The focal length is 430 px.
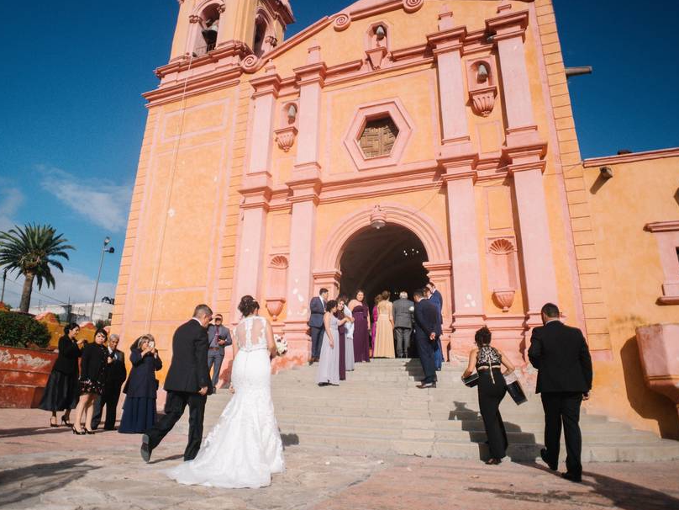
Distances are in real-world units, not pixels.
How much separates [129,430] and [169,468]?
3042 millimetres

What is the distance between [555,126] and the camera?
10.3 metres

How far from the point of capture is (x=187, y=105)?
14.7 meters

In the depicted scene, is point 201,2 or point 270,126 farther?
point 201,2

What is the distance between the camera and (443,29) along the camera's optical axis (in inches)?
467

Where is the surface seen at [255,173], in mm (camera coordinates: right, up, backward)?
(-2431, 2348, -12337)

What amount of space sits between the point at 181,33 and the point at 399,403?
15664mm

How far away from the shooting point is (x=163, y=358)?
11.6m

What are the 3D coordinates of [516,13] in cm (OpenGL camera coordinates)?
(453, 617, -1111)

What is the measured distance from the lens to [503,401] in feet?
23.5

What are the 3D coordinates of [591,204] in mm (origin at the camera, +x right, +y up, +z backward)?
(5417, 1096, -9406)

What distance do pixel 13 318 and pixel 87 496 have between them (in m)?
14.3

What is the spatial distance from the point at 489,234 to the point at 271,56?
941cm

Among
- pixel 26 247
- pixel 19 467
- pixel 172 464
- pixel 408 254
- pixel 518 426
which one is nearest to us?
pixel 19 467

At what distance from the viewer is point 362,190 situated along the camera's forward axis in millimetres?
11572

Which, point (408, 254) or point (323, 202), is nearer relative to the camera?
point (323, 202)

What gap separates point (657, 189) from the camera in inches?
352

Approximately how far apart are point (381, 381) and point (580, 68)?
397 inches

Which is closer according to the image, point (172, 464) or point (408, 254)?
point (172, 464)

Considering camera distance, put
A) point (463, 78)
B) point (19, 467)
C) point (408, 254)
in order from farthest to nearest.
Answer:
point (408, 254), point (463, 78), point (19, 467)

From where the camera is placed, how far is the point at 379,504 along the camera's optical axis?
2.97 metres

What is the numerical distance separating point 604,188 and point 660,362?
12.5 feet

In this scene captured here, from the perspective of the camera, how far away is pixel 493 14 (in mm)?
11897
